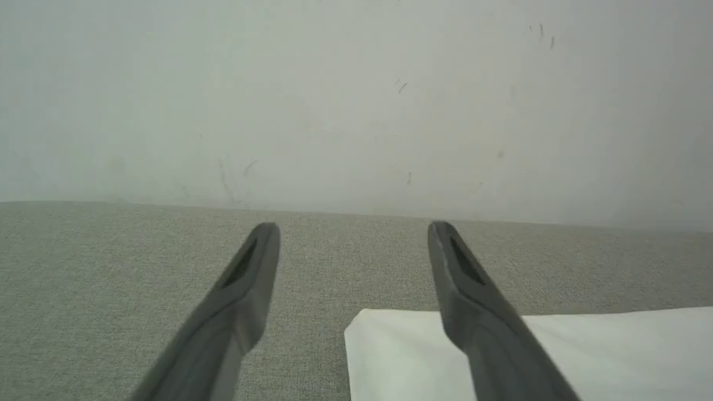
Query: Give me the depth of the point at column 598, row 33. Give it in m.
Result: Approximately 0.463 metres
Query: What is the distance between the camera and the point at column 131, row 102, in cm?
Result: Approximately 50.2 centimetres
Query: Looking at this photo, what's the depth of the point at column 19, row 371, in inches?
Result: Approximately 8.6 inches
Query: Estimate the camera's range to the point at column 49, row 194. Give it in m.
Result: Approximately 0.562 metres
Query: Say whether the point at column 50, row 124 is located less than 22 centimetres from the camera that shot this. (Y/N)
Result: N
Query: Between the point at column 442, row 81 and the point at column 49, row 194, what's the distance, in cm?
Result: Approximately 58.5 centimetres
